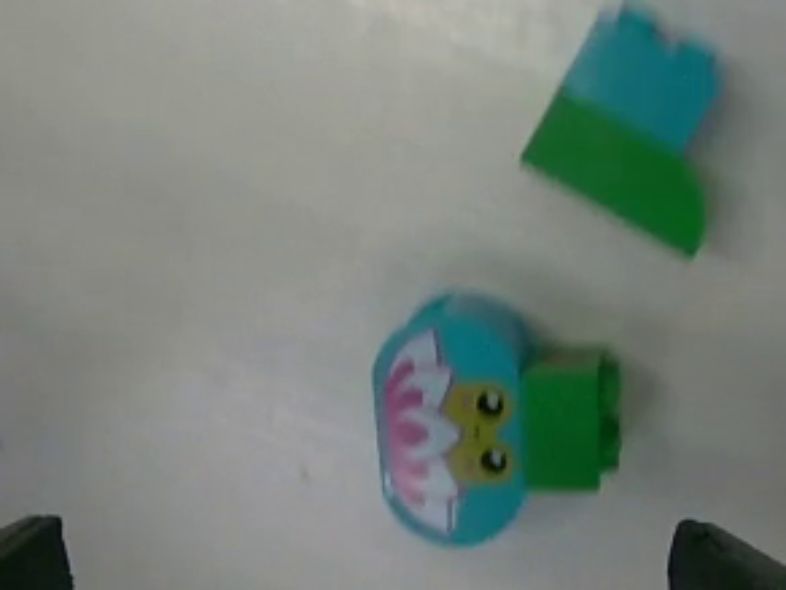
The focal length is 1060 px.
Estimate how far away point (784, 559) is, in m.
0.30
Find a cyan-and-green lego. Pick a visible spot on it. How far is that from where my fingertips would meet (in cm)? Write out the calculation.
Where the fingertips would meet: pixel (363, 548), depth ≈ 14.9 cm
Cyan-and-green lego: pixel (612, 138), depth ≈ 24.4 cm
Forward = object depth − fingertip depth = 24.4 − 14.9 = 9.5 cm
Right of the fingertips ≈ 5.4 cm
Down from the fingertips ≈ -8.2 cm
Straight-line distance = √(forward² + right² + down²) = √(9.5² + 5.4² + (-8.2)²) = 13.7 cm
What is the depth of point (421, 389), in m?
0.27
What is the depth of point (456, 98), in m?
0.28
